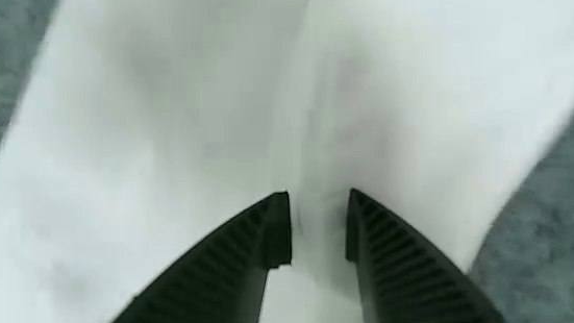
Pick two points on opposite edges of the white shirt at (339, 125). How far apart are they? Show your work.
Actual size ≈ 17.4 cm
Endpoints: (11, 125), (563, 125)
Size in the image = 563 − 11 = 552 px
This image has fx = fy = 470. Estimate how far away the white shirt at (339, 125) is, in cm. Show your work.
Distance from the camera = focal length × actual size ÷ size in the image = 470 × 17.4 ÷ 552 = 14.8 cm
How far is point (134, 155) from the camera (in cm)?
15.3
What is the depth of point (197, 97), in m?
0.148
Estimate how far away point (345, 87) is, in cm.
13.8
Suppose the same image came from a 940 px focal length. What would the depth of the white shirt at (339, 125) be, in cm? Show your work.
Distance from the camera = focal length × actual size ÷ size in the image = 940 × 17.4 ÷ 552 = 29.6 cm
